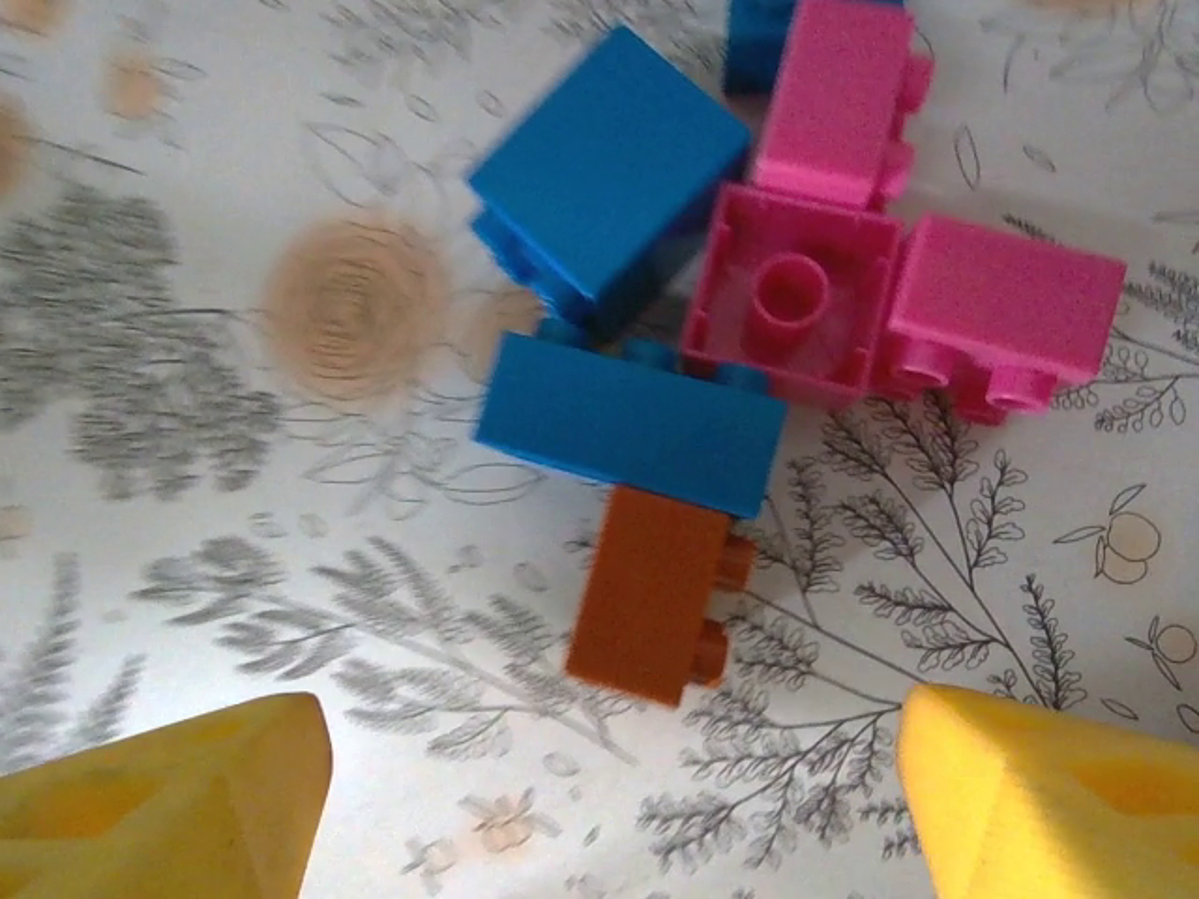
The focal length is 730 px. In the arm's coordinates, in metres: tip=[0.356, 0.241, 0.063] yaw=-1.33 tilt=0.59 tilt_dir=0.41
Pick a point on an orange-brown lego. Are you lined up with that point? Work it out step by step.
Orange-brown lego: pixel (652, 590)
Going straight down, the gripper lands at: (627, 698)
Gap right in the picture ≈ 0.005 m
Gap up in the picture ≈ 0.016 m
Picture right, in the arm's axes = (cos(yaw), sin(yaw)) = (cos(-1.33), sin(-1.33)) = (0.238, -0.971)
Picture up, in the arm's axes = (-sin(yaw), cos(yaw)) = (0.971, 0.238)
Move = gap right × picture right + gap up × picture up = 0.005 × (0.238, -0.971) + 0.016 × (0.971, 0.238) = (0.017, -0.001) m
Goal = tip + move = (0.356, 0.241) + (0.017, -0.001) = (0.373, 0.240) m
Length of the move = √(0.017² + (-0.001)²) = 0.017 m
Lined up (within 0.02 m)? 0.017 < 0.02, so yes
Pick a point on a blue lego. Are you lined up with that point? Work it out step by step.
Blue lego: pixel (628, 422)
Going straight down, the gripper lands at: (627, 698)
Gap right in the picture ≈ 0.002 m
Gap up in the picture ≈ 0.043 m
Picture right, in the arm's axes = (cos(yaw), sin(yaw)) = (cos(-1.33), sin(-1.33)) = (0.238, -0.971)
Picture up, in the arm's axes = (-sin(yaw), cos(yaw)) = (0.971, 0.238)
Move = gap right × picture right + gap up × picture up = 0.002 × (0.238, -0.971) + 0.043 × (0.971, 0.238) = (0.042, 0.008) m
Goal = tip + move = (0.356, 0.241) + (0.042, 0.008) = (0.398, 0.249) m
Length of the move = √(0.042² + 0.008²) = 0.043 m
Lined up (within 0.02 m)? 0.043 ≥ 0.02, so no
